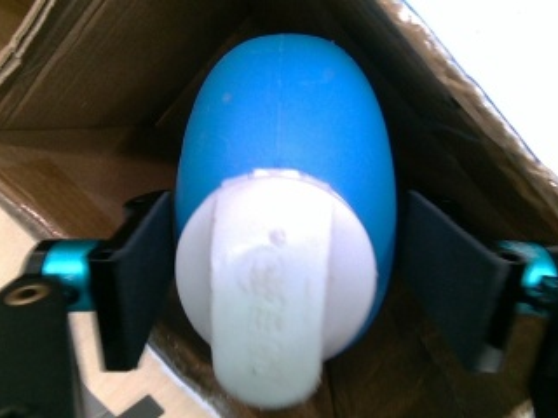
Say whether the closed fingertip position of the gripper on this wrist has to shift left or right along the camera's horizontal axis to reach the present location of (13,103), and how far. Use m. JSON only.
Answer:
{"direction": "left", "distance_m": 0.070}

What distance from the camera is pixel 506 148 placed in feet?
0.274

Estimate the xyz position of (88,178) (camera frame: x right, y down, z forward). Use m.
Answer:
(-0.062, -0.010, 0.117)

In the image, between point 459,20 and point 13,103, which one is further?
point 459,20

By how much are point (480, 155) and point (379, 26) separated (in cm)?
4.1

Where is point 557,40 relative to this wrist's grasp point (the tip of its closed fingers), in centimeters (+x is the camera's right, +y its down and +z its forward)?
(15.9, -10.5, 11.7)

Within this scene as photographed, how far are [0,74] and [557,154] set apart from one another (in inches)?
11.12

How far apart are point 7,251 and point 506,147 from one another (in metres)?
0.326

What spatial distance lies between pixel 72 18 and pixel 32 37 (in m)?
0.011

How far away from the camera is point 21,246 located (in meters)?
0.275

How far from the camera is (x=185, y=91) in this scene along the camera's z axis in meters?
0.232

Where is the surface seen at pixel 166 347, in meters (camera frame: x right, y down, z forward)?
(-0.027, 0.033, 0.089)

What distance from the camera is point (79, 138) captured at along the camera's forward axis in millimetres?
133

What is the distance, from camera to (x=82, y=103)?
0.124 metres

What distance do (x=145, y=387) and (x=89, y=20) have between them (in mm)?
283

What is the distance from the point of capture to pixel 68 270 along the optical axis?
0.070 metres

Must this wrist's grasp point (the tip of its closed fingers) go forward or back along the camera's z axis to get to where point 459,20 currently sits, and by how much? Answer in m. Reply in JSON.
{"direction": "forward", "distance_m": 0.116}

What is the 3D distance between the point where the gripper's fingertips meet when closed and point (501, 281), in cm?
5.6

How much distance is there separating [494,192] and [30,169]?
0.402 ft

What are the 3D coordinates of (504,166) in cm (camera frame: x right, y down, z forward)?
(5.2, -1.0, 9.0)

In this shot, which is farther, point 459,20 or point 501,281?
point 459,20

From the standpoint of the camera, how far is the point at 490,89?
23.6cm

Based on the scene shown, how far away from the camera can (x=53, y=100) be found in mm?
105

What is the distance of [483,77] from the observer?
23.5cm
